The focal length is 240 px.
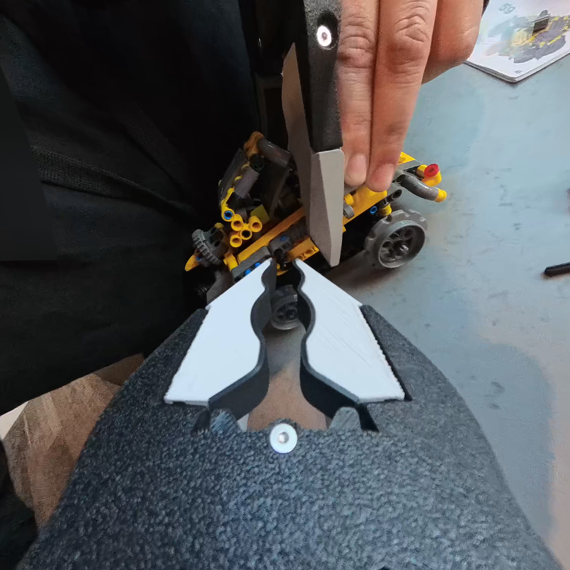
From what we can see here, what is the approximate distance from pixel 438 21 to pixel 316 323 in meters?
0.14

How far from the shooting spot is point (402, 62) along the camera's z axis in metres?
0.10

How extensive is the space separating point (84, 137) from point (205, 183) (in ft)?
0.24

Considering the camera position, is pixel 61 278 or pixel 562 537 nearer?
pixel 562 537

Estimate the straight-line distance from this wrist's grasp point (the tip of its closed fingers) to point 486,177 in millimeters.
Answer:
147

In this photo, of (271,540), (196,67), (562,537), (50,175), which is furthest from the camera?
(196,67)

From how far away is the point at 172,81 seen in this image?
135mm

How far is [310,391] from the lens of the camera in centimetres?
7.4

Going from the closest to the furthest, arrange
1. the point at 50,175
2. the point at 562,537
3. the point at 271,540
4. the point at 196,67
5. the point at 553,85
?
1. the point at 271,540
2. the point at 562,537
3. the point at 50,175
4. the point at 196,67
5. the point at 553,85

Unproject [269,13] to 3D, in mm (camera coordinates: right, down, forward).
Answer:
(-7, -119, 105)

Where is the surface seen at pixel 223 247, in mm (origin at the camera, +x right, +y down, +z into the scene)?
(-44, -27, 172)

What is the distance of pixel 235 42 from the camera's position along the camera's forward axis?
228 mm

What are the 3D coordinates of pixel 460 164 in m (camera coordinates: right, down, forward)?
(0.127, -0.087, 0.173)

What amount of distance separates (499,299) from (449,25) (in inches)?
5.05

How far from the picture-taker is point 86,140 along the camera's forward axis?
0.12 meters

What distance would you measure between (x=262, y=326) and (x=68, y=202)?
11.9cm

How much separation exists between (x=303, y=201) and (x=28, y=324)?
153 millimetres

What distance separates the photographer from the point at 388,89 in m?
0.10

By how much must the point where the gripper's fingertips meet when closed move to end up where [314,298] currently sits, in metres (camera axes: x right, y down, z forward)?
(0.013, 0.020, -0.051)

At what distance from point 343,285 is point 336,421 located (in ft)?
0.42

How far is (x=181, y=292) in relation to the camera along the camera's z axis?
0.22 m

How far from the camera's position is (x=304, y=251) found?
0.16 meters

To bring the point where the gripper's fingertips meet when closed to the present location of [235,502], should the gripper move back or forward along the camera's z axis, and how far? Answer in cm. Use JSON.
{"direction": "back", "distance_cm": 11.0}

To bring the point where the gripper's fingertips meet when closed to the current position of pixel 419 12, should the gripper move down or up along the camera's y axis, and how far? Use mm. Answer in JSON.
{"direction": "up", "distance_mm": 90}

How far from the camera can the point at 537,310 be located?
0.389 ft

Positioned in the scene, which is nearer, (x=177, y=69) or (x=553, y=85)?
(x=177, y=69)

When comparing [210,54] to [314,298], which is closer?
[314,298]
